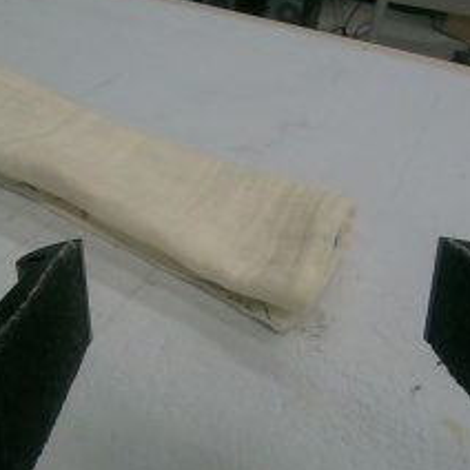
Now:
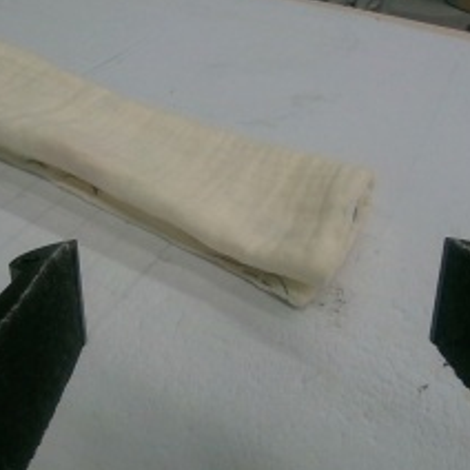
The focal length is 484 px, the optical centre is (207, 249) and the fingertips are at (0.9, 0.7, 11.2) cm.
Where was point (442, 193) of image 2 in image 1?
[422, 221]
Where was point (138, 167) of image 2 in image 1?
[127, 192]
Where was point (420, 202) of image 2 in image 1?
[400, 229]
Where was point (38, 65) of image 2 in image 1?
[31, 89]
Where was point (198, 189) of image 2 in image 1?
[185, 215]
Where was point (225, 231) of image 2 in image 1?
[209, 257]
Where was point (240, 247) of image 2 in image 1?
[224, 272]
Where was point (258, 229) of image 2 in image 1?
[242, 255]
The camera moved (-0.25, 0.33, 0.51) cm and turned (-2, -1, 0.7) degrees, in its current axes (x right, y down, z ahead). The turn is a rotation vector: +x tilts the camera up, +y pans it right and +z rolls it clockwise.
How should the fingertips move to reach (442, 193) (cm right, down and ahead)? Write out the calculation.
Same point in image 1: (422, 221)
Lens distortion: small
With the camera's turn undone = (422, 221) rotated by (2, 1, -0.7) degrees = (432, 201)
Parallax in x = 432 - 442 = -10 px
Pixels from centre = 432 - 207 = 225 px
Depth = (focal length · move right - pixels from centre · move ahead) / parallax = (484 · (-0.25) - 225 · 0.51) / (-10) = (-121 - 114.75) / (-10) = -235.75 / (-10) = 23.6 cm
Right of the camera = (x - centre x) · depth / focal length = (442 - 207) · 23.6 / 484 = 11.5 cm
Down from the camera = (y - centre y) · depth / focal length = (193 - 249) · 23.6 / 484 = -2.7 cm
From the fingertips = (right, down, depth) - fingertips = (11.5, -2.7, 23.6) - (0.9, 0.7, 11.2) = (10.6, -3.4, 12.4) cm
Between the fingers? no
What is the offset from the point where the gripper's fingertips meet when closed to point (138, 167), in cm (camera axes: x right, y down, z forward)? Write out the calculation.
Same point in image 1: (127, 192)
Lens distortion: small
With the camera's turn undone = (127, 192) rotated by (2, 1, -0.7) degrees = (135, 176)
Parallax in y = 176 - 167 = 9 px, too small to triangulate
Depth by eye ≈ 20.1 cm
Right of the camera = (x - centre x) · depth / focal length = (138 - 207) · 20.1 / 484 = -2.9 cm
Down from the camera = (y - centre y) · depth / focal length = (167 - 249) · 20.1 / 484 = -3.4 cm
From the fingertips = (right, down, depth) - fingertips = (-2.9, -3.4, 20.1) - (0.9, 0.7, 11.2) = (-3.8, -4.1, 8.9) cm
Between the fingers? no
